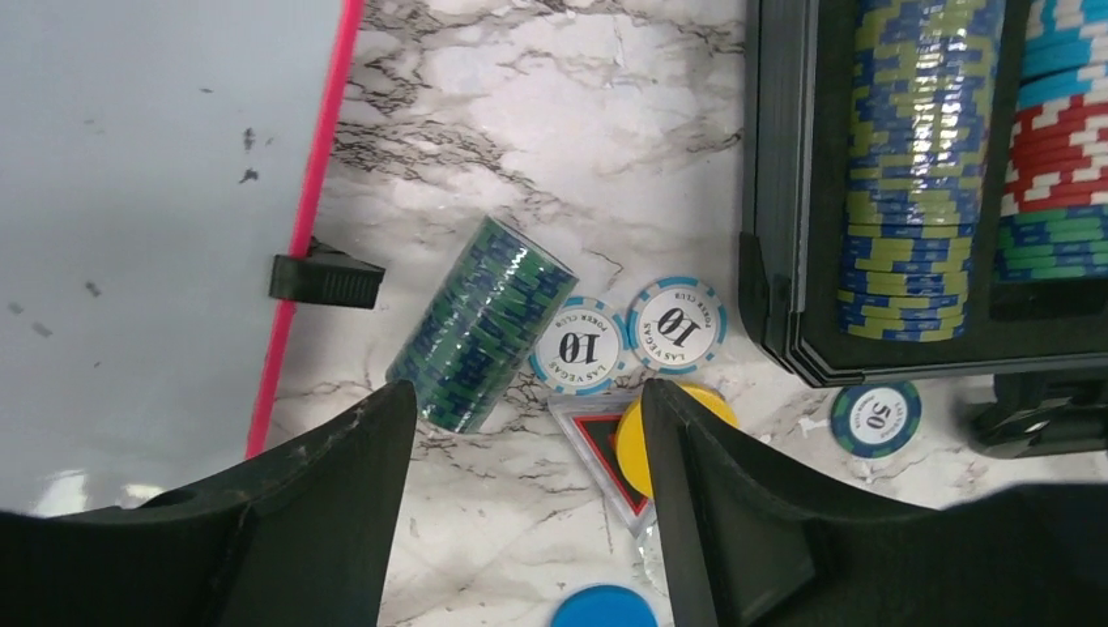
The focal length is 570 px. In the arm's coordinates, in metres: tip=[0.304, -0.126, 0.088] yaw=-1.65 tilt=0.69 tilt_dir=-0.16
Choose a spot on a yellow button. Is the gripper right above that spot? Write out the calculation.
Yellow button: at (629, 434)
Where the gripper would land: (527, 350)
Error right in the image: about 0.039 m
Error up in the image: about -0.040 m
Image right, in the arm's axes = (cos(yaw), sin(yaw)) = (cos(-1.65), sin(-1.65)) = (-0.079, -0.997)
Image up, in the arm's axes = (-sin(yaw), cos(yaw)) = (0.997, -0.079)
Move = error right * image right + error up * image up = 0.039 * (-0.079, -0.997) + (-0.040) * (0.997, -0.079) = (-0.043, -0.036) m
Goal = tip + move = (0.304, -0.126) + (-0.043, -0.036) = (0.261, -0.162) m
Distance to move = sqrt((-0.043)^2 + (-0.036)^2) = 0.056 m
Lined up (within 0.02 m)? 0.056 >= 0.02, so no
